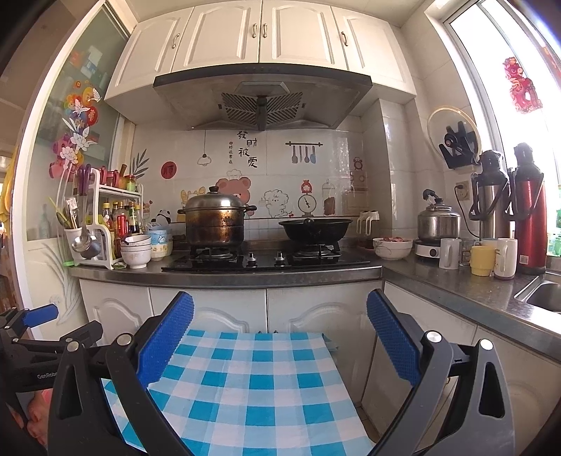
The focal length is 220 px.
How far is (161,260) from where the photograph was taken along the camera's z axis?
0.77m

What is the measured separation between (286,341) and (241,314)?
16.8 centimetres

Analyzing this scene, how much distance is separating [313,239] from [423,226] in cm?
45.4

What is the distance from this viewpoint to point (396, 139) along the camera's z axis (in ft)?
3.07

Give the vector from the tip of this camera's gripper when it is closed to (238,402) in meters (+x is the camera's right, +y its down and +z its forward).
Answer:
(-0.091, 0.315, 0.209)

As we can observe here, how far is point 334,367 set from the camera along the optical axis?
1.523 feet

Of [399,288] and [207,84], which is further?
[207,84]

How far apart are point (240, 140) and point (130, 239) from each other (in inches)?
31.14

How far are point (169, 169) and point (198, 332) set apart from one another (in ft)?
3.03

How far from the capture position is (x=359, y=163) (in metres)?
1.19

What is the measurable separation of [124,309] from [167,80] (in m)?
0.89

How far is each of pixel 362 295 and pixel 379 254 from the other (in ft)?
0.60

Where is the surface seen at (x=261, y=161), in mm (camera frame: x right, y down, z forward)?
(-112, -391, 1145)

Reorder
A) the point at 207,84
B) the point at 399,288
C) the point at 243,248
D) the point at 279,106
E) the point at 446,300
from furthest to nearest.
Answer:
the point at 243,248, the point at 279,106, the point at 207,84, the point at 399,288, the point at 446,300

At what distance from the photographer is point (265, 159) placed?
3.761 feet

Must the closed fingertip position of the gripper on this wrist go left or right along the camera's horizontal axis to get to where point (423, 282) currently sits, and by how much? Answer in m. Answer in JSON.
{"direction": "right", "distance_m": 0.357}

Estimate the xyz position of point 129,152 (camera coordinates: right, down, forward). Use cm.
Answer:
(-95.7, -50.2, 104.4)

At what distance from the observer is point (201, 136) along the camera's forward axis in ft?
3.62

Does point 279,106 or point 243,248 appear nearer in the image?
point 279,106

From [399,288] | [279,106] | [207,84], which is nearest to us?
[399,288]

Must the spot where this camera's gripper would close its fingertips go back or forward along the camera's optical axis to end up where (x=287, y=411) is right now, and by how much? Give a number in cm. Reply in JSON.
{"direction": "forward", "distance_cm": 18.9}

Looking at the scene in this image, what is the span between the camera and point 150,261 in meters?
0.76

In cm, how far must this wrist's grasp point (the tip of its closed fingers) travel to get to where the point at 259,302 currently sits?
56.6

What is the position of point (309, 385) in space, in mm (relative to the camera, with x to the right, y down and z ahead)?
(61, 348, 399)

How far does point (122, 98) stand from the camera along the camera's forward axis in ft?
2.34

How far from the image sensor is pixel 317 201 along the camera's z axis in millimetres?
1186
